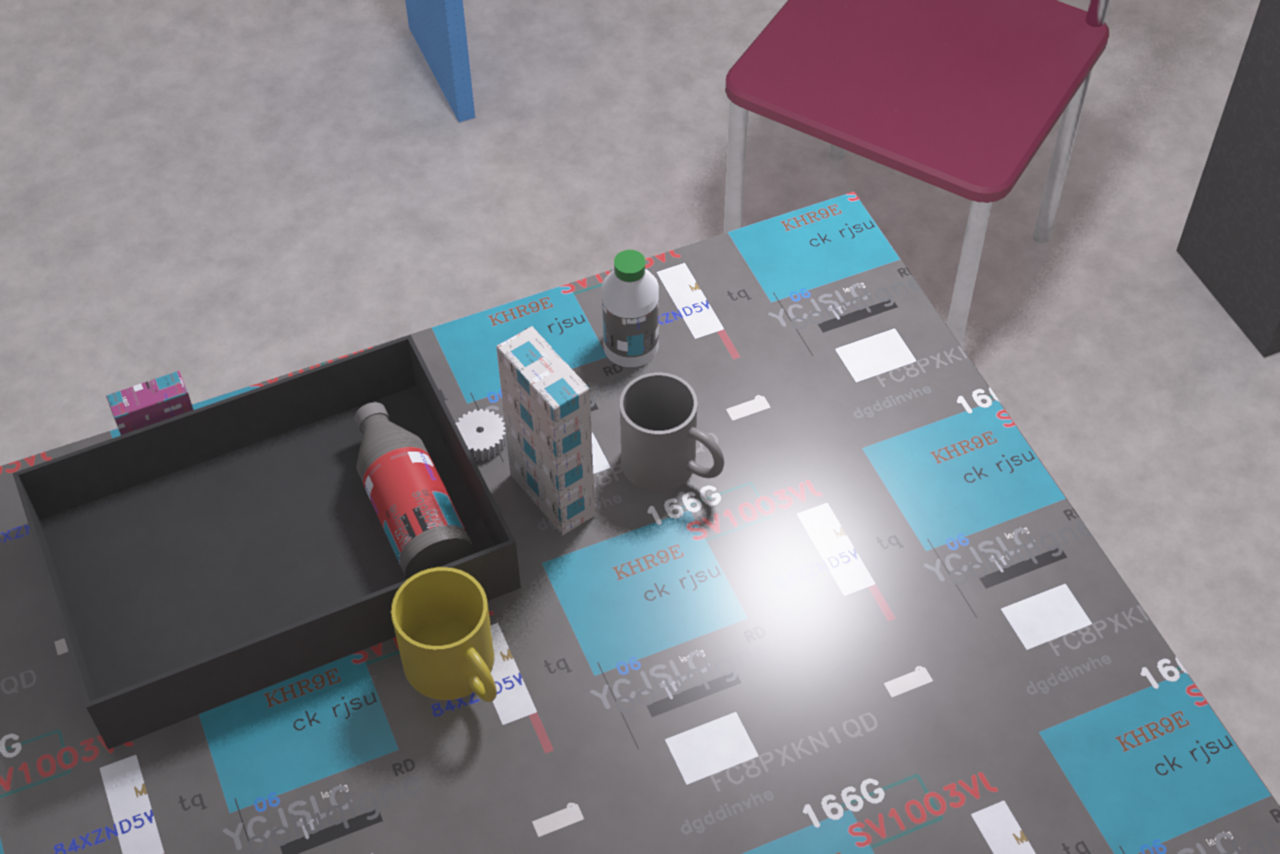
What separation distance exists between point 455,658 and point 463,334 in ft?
1.362

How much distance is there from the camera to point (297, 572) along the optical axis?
1645 millimetres

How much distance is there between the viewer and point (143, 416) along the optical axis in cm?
166.4

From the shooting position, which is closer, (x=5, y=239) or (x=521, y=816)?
(x=521, y=816)

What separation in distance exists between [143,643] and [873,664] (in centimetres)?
64.3

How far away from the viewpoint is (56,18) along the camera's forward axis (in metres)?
3.362

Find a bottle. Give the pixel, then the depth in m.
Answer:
(408, 495), 1.616 m

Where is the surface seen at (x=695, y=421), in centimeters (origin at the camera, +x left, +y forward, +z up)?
(-5.1, 165.4, 0.5)

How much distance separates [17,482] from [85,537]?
86 mm

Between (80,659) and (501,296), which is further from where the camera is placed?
(501,296)

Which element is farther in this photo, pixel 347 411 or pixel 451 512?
pixel 347 411

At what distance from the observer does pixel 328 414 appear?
5.737ft

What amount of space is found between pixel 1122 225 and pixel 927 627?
1.607 metres

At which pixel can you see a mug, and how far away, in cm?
(667, 449), 164.8 cm

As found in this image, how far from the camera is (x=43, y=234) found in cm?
303.3

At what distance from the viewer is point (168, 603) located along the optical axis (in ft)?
5.336

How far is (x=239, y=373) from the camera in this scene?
112.25 inches

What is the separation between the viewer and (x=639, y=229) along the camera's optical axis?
9.945 ft

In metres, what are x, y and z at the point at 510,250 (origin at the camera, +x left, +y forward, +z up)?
(0.214, 3.005, 0.292)
